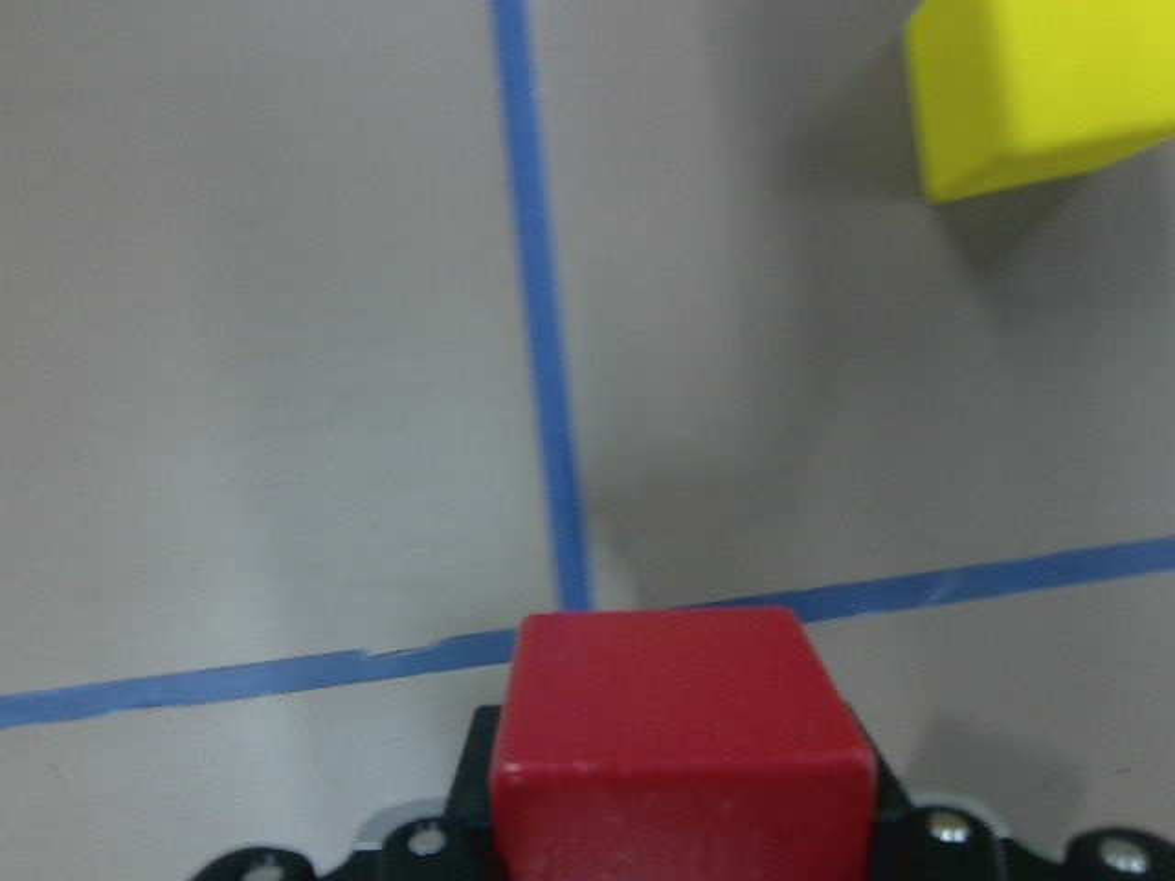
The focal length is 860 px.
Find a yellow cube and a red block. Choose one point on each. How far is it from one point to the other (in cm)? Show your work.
Yellow cube: pixel (1030, 90), depth: about 19.4 cm
Red block: pixel (680, 744), depth: about 12.3 cm
Gap across the image: about 15.0 cm
Depth gap = 19.4 - 12.3 = 7.1 cm
Total distance = sqrt(gap across the image^2 + depth gap^2) = sqrt(15.0^2 + 7.1^2) = 16.6 cm
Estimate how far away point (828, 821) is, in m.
0.121
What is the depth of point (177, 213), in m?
0.243
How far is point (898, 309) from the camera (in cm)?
24.5
